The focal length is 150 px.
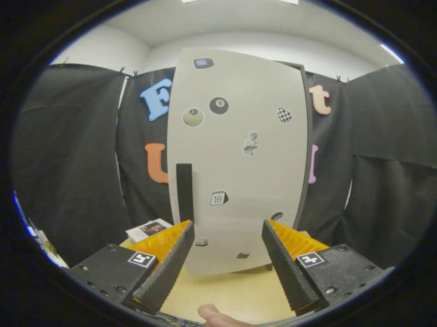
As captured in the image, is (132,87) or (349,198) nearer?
(349,198)

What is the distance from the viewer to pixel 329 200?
823mm

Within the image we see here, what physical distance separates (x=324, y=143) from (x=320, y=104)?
1.056 ft

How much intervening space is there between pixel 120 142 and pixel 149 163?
0.348 m

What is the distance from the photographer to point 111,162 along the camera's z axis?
939 millimetres

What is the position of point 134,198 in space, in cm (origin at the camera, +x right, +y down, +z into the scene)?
(-68.6, 31.6, 103.7)

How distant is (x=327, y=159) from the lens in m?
0.813

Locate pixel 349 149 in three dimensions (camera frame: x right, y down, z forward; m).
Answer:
(0.918, -0.127, 0.747)

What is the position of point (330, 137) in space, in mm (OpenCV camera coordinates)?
(755, -211, 790)

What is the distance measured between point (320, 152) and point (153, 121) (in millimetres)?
1191

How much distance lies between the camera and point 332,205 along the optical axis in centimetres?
81.6

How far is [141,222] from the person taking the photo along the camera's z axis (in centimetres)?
106.3

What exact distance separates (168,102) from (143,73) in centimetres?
51.6

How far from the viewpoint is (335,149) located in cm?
78.8

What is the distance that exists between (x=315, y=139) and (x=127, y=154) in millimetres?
1353

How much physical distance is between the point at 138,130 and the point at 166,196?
60.8cm

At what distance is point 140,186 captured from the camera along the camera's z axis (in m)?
1.020

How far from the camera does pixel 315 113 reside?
0.788 m

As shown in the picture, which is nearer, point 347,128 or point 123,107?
point 347,128

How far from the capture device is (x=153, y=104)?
0.980 m

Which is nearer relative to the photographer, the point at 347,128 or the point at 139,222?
the point at 347,128
